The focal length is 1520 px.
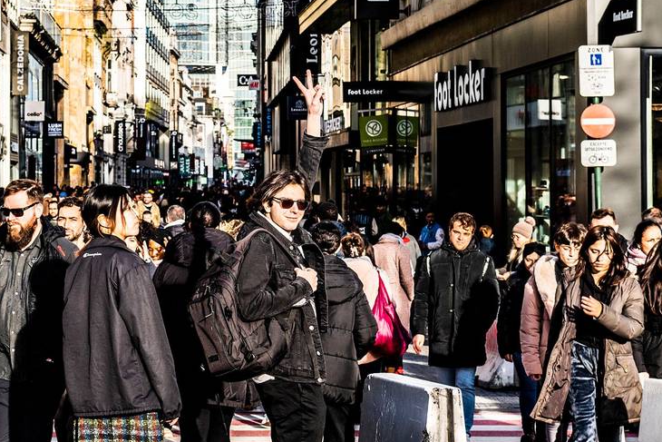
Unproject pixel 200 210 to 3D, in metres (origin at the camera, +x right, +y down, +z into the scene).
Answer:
(-1.05, -0.09, 12.28)

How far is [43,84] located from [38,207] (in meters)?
62.6

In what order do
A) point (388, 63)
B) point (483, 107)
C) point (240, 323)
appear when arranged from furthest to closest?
point (388, 63)
point (483, 107)
point (240, 323)

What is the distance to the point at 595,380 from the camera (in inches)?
369

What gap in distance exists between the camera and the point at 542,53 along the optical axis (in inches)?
937

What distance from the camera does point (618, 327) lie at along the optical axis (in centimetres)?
921

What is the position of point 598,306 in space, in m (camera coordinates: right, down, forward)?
(1.60, 0.51, 9.14)

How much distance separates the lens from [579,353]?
945cm

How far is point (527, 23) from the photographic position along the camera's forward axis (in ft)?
81.0

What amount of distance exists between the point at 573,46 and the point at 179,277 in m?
13.6

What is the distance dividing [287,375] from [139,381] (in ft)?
2.34

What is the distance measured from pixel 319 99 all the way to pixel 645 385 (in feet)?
8.57

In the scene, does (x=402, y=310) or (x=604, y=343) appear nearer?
(x=604, y=343)

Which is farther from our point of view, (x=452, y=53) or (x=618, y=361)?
(x=452, y=53)

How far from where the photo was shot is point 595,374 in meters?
9.37

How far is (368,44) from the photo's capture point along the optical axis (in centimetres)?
4755

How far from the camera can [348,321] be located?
884cm

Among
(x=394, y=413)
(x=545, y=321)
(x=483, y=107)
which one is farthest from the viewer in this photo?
(x=483, y=107)

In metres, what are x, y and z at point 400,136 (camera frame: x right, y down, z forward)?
(1.61, -1.95, 35.20)

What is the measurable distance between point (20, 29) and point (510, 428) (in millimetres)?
49290

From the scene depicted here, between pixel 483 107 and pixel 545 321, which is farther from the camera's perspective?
pixel 483 107

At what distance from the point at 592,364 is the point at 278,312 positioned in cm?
317

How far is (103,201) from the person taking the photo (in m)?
7.53
